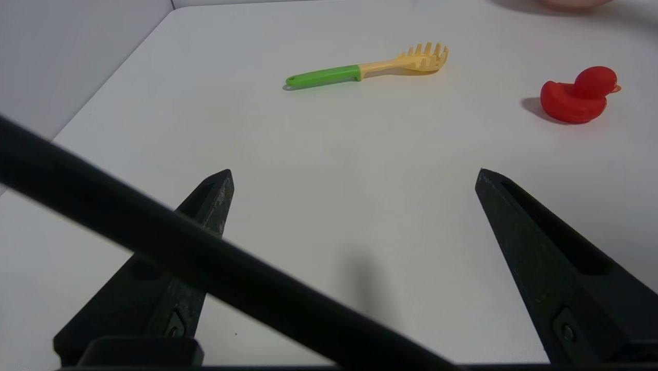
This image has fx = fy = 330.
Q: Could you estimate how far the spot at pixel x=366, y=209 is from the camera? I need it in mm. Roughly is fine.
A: 258 millimetres.
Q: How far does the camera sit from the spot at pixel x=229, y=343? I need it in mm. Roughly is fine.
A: 192 millimetres.
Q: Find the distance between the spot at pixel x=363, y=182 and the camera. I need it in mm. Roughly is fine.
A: 278 millimetres.
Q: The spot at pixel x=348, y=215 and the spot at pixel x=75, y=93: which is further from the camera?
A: The spot at pixel x=75, y=93.
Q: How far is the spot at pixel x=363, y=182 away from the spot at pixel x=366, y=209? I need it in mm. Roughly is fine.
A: 29 millimetres.
